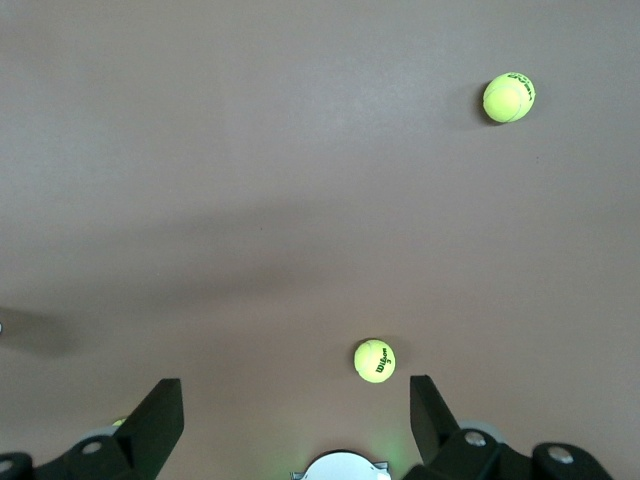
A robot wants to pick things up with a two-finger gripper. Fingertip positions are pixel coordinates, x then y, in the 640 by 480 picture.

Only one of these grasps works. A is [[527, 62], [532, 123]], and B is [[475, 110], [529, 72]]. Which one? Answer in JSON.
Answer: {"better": "B", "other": "slips"}

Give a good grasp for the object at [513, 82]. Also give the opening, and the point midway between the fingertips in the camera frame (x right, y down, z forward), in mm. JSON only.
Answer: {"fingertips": [[502, 68], [508, 128]], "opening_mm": 85, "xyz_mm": [264, -206, 554]}

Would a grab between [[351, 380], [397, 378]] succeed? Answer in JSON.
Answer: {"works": false, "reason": "slips"}

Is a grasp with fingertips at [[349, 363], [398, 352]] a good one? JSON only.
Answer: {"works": true}

